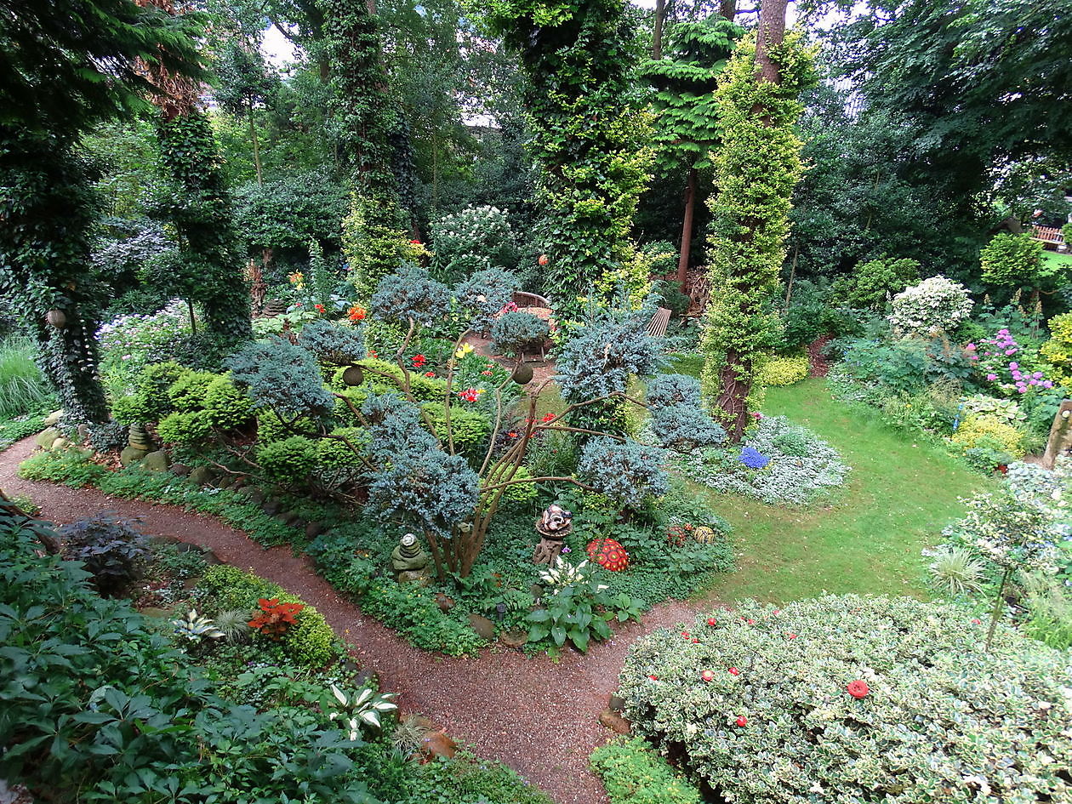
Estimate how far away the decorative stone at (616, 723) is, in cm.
379.9
